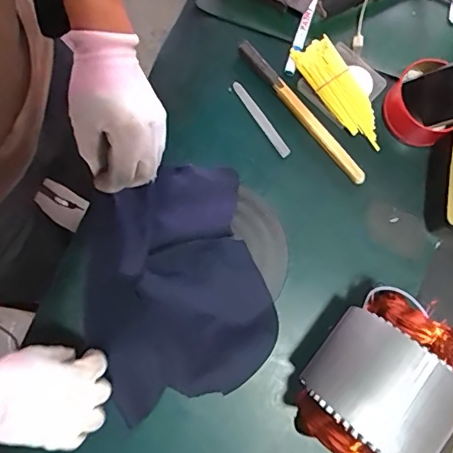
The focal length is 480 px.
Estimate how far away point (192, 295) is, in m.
0.602
